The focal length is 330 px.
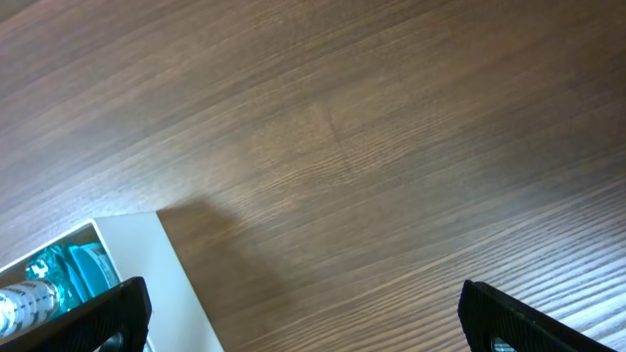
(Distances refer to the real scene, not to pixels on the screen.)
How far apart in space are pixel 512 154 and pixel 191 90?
37.9cm

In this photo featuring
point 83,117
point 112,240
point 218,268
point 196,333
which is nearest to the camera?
point 112,240

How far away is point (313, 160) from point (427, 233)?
0.500ft

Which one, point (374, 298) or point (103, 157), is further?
point (103, 157)

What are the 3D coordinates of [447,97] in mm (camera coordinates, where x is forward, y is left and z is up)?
(364, -152, 89)

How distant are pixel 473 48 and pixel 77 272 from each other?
1.469 feet

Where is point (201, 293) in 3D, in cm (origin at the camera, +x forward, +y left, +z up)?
(37.8, 13.1, -13.8)

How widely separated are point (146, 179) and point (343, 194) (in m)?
0.240

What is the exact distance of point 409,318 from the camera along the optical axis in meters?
0.355

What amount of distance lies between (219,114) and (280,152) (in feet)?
0.288

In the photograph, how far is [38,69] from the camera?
0.414 meters

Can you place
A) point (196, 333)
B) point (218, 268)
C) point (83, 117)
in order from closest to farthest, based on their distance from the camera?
1. point (196, 333)
2. point (218, 268)
3. point (83, 117)

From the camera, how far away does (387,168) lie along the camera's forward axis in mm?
366

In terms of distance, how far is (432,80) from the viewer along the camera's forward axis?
36.7 centimetres

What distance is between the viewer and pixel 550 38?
35.8cm

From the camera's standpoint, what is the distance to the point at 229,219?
0.380m

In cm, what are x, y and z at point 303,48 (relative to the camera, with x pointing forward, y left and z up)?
(38.3, 1.2, 15.1)

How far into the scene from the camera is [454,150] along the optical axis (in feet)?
1.183

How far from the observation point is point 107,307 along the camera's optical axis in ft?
0.240

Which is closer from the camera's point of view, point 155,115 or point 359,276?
point 359,276

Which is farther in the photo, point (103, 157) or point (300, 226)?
point (103, 157)

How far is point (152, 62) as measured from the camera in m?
0.400

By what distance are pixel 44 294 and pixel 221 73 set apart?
0.276 meters
